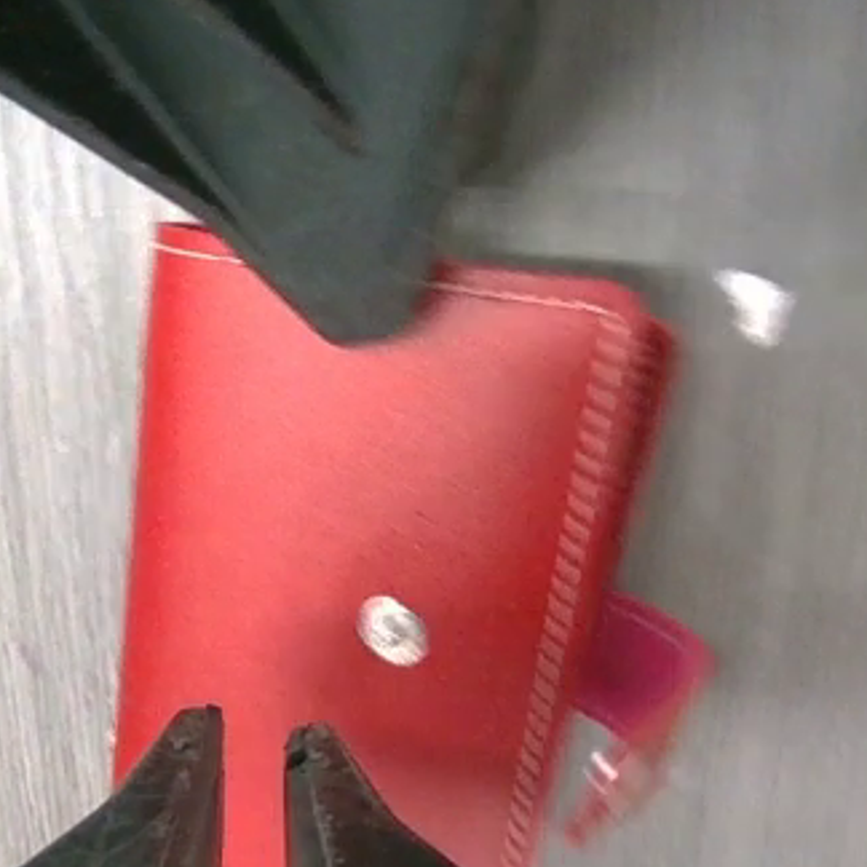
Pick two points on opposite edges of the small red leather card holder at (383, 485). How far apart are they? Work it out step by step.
Physical size ≈ 7.2 cm
Opposite edges: (132, 557), (610, 594)
Size in the image = √((610 − 132)² + (594 − 557)²) = 479 px
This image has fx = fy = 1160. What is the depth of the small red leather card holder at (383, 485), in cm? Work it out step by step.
Distance = focal length × physical size ÷ size in the image = 1160 × 7.2 ÷ 479 = 17.4 cm
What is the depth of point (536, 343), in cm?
14.7
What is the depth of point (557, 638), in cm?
15.9
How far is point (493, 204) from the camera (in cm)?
16.6
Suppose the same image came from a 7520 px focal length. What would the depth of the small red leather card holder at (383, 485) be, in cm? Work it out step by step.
Distance = focal length × physical size ÷ size in the image = 7520 × 7.2 ÷ 479 = 113.0 cm
